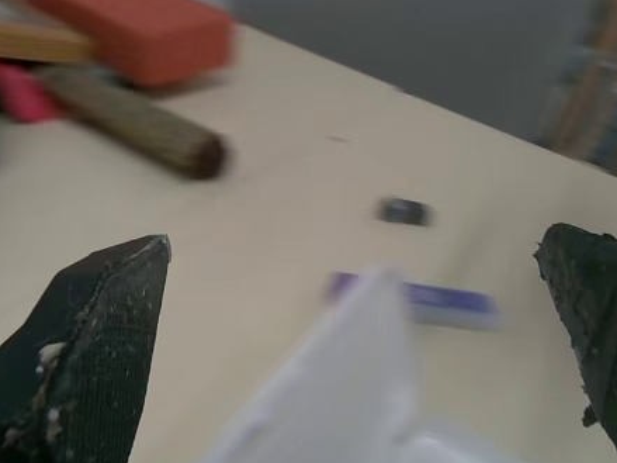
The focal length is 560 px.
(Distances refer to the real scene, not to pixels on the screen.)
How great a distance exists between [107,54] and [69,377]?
529mm

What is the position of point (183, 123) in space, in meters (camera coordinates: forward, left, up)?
(0.431, 0.098, 0.085)

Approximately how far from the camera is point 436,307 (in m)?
0.356

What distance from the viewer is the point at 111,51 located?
20.52 inches

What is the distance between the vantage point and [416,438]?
0.934 ft

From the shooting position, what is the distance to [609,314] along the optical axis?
0.081m

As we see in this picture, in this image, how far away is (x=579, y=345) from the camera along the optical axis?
90mm

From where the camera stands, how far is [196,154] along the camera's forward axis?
426 mm

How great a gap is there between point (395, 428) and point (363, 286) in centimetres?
9.3

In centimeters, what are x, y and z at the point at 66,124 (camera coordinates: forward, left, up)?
(47.9, 21.1, 9.4)

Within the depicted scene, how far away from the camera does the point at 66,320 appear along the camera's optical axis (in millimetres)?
68

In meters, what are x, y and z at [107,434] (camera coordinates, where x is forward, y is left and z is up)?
(0.073, 0.026, -0.026)

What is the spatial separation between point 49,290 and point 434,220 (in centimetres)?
39.4

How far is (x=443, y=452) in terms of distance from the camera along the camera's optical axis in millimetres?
281

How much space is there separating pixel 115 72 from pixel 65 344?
0.518 meters

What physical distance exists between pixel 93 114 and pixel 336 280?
26.2cm

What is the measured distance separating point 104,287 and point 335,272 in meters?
0.304

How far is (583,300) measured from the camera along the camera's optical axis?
0.088 metres
